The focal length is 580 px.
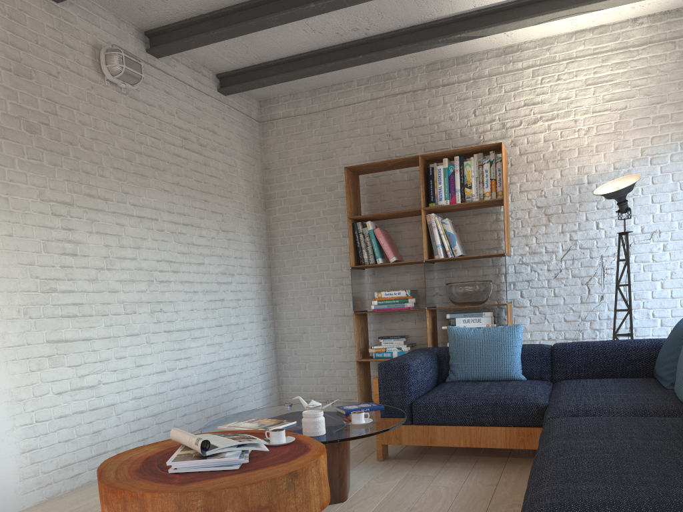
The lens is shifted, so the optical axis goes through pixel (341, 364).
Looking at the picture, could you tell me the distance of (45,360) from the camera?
334 cm

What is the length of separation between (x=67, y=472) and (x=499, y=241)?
376 centimetres

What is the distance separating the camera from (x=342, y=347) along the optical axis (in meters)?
5.65

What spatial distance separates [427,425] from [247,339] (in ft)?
7.82

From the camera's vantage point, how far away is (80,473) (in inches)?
140

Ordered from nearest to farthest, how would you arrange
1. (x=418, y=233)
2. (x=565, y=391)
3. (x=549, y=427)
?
(x=549, y=427), (x=565, y=391), (x=418, y=233)

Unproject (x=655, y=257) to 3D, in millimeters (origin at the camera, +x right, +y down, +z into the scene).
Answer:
(2469, -843, 4565)

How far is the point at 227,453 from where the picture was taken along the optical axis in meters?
2.12

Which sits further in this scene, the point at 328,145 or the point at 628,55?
the point at 328,145

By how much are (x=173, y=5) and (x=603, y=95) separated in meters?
3.27

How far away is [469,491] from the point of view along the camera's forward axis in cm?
302

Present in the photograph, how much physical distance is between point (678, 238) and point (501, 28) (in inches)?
81.6

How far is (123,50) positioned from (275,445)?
3.19 meters

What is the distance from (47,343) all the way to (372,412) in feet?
6.28

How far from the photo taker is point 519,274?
4.96m

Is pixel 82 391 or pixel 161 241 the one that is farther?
pixel 161 241

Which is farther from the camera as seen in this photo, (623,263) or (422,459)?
(623,263)

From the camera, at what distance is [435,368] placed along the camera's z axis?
4110 millimetres

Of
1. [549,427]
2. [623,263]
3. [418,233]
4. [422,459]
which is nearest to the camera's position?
[549,427]

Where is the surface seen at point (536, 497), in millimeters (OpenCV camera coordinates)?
(583, 399, 1739)

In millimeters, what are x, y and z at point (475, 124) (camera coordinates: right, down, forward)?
(1143, -2043, 4947)

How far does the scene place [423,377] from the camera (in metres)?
3.77

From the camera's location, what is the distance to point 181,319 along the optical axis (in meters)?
4.49
